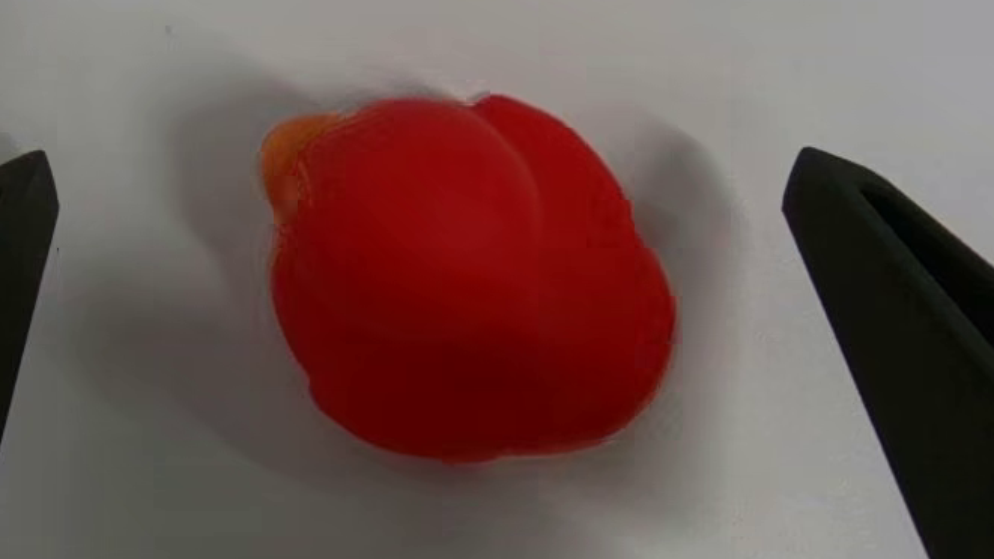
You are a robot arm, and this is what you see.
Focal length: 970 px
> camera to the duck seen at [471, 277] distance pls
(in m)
0.102
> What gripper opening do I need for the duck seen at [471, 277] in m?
0.046
